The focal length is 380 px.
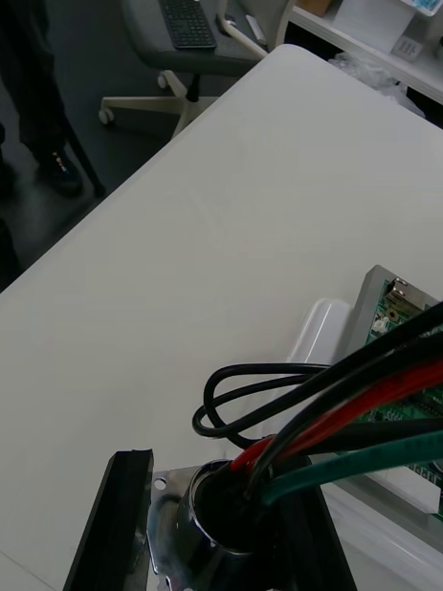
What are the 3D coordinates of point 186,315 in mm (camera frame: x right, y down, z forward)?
(-36, 20, 384)

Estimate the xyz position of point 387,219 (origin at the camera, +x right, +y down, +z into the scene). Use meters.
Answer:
(0.239, -0.110, 0.540)

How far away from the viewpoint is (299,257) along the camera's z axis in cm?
46.1

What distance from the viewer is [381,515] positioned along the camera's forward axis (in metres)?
0.221

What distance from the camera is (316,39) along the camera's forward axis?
7.718 ft

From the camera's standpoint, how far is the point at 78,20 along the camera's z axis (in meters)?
1.919

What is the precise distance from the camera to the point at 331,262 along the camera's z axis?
1.549 feet

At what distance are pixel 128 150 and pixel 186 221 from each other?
1.269 m

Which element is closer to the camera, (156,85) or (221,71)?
(221,71)

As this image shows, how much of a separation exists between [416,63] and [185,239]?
2544mm

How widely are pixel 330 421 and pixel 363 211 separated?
0.512 m

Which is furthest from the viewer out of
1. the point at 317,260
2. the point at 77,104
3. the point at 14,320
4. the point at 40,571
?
the point at 77,104

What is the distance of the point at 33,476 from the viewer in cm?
28.3

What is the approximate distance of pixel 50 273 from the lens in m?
0.368

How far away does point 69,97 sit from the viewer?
5.319 ft

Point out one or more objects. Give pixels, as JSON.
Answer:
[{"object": "black wire", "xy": [239, 391]}, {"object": "round metal socket", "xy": [198, 521]}, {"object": "green wire", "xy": [376, 459]}, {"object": "small wire harness", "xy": [356, 410]}, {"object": "thin red wire", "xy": [405, 382]}]

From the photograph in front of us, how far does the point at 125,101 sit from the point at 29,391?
1542mm

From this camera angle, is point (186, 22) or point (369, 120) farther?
point (186, 22)
